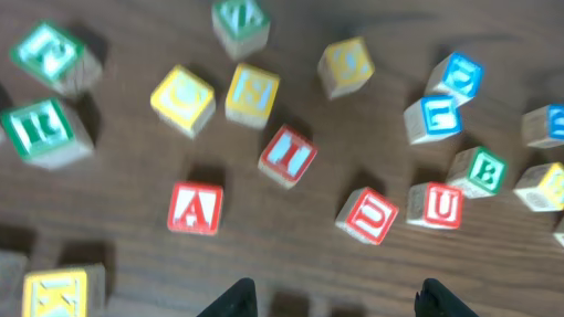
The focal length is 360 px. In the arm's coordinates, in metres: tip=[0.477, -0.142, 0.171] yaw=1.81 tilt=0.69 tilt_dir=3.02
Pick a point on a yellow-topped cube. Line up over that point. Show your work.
Yellow-topped cube: at (345, 67)
Spot straight below the gripper: (266, 259)
Offset right in the picture ≈ 0.048 m
Offset up in the picture ≈ 0.139 m
Picture right, in the arm's axes = (cos(yaw), sin(yaw)) = (cos(1.81), sin(1.81)) = (-0.237, 0.972)
Picture up, in the arm's axes = (-sin(yaw), cos(yaw)) = (-0.972, -0.237)
Move = offset right × picture right + offset up × picture up = 0.048 × (-0.237, 0.972) + 0.139 × (-0.972, -0.237) = (-0.146, 0.014) m
Goal = tip + move = (0.477, -0.142) + (-0.146, 0.014) = (0.331, -0.128) m
Length of the move = √((-0.146)² + 0.014²) = 0.147 m
Lined up already (within 0.02 m)? 0.147 ≥ 0.02, so no
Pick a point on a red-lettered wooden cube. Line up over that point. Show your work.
Red-lettered wooden cube: at (367, 214)
Spot straight below the gripper: (266, 259)
Offset right in the picture ≈ 0.065 m
Offset up in the picture ≈ 0.031 m
Picture right, in the arm's axes = (cos(yaw), sin(yaw)) = (cos(1.81), sin(1.81)) = (-0.237, 0.972)
Picture up, in the arm's axes = (-sin(yaw), cos(yaw)) = (-0.972, -0.237)
Move = offset right × picture right + offset up × picture up = 0.065 × (-0.237, 0.972) + 0.031 × (-0.972, -0.237) = (-0.046, 0.056) m
Goal = tip + move = (0.477, -0.142) + (-0.046, 0.056) = (0.431, -0.086) m
Length of the move = √((-0.046)² + 0.056²) = 0.072 m
Lined up already (within 0.02 m)? 0.072 ≥ 0.02, so no
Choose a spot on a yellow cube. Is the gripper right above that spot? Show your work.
Yellow cube: at (183, 101)
Spot straight below the gripper: (266, 259)
Offset right in the picture ≈ -0.061 m
Offset up in the picture ≈ 0.101 m
Picture right, in the arm's axes = (cos(yaw), sin(yaw)) = (cos(1.81), sin(1.81)) = (-0.237, 0.972)
Picture up, in the arm's axes = (-sin(yaw), cos(yaw)) = (-0.972, -0.237)
Move = offset right × picture right + offset up × picture up = -0.061 × (-0.237, 0.972) + 0.101 × (-0.972, -0.237) = (-0.084, -0.083) m
Goal = tip + move = (0.477, -0.142) + (-0.084, -0.083) = (0.393, -0.225) m
Length of the move = √((-0.084)² + (-0.083)²) = 0.118 m
Lined up (within 0.02 m)? 0.118 ≥ 0.02, so no
